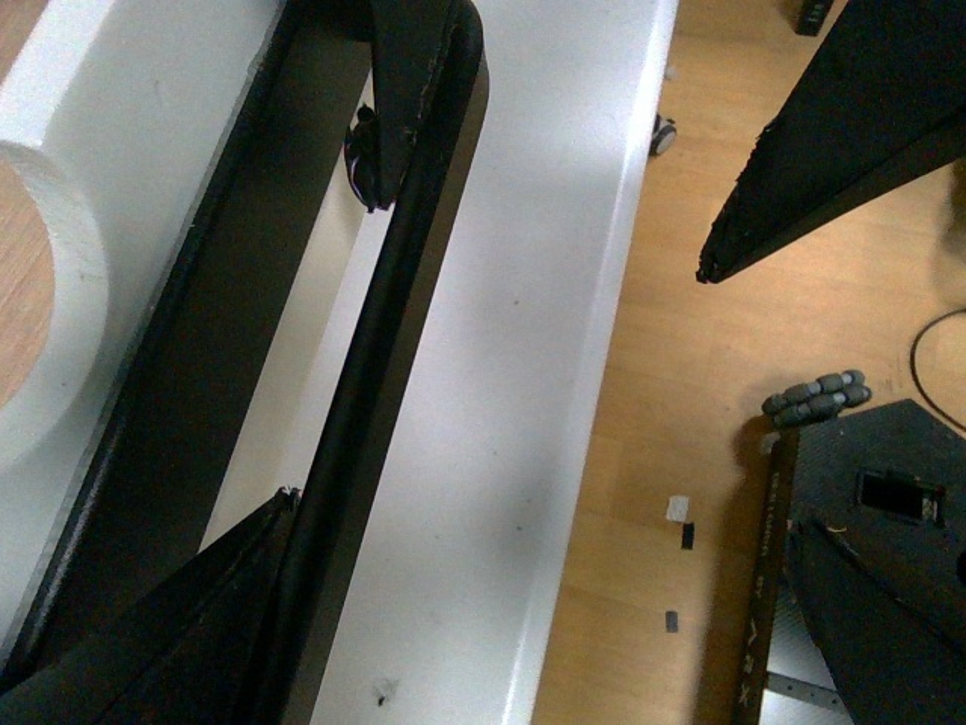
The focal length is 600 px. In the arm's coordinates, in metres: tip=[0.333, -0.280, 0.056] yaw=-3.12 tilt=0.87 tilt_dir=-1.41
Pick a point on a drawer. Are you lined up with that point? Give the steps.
Drawer: at (61, 168)
Spot straight below the gripper: (558, 546)
Gap right in the picture: about -0.054 m
Gap up in the picture: about 0.034 m
Picture right, in the arm's axes = (cos(yaw), sin(yaw)) = (cos(-3.12), sin(-3.12)) = (-1.000, -0.022)
Picture up, in the arm's axes = (-sin(yaw), cos(yaw)) = (0.022, -1.000)
Move = gap right * picture right + gap up * picture up = -0.054 * (-1.000, -0.022) + 0.034 * (0.022, -1.000) = (0.055, -0.033) m
New position = tip + move = (0.333, -0.280) + (0.055, -0.033) = (0.388, -0.313) m
Distance to move = sqrt(0.055^2 + (-0.033)^2) = 0.064 m
Lined up (within 0.02 m)? 0.064 >= 0.02, so no
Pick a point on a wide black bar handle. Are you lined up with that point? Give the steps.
Wide black bar handle: at (378, 410)
Spot straight below the gripper: (558, 546)
Gap right in the picture: about -0.024 m
Gap up in the picture: about 0.013 m
Picture right, in the arm's axes = (cos(yaw), sin(yaw)) = (cos(-3.12), sin(-3.12)) = (-1.000, -0.022)
Picture up, in the arm's axes = (-sin(yaw), cos(yaw)) = (0.022, -1.000)
Move = gap right * picture right + gap up * picture up = -0.024 * (-1.000, -0.022) + 0.013 * (0.022, -1.000) = (0.024, -0.012) m
New position = tip + move = (0.333, -0.280) + (0.024, -0.012) = (0.357, -0.292) m
Distance to move = sqrt(0.024^2 + (-0.012)^2) = 0.027 m
Lined up (within 0.02 m)? 0.027 >= 0.02, so no
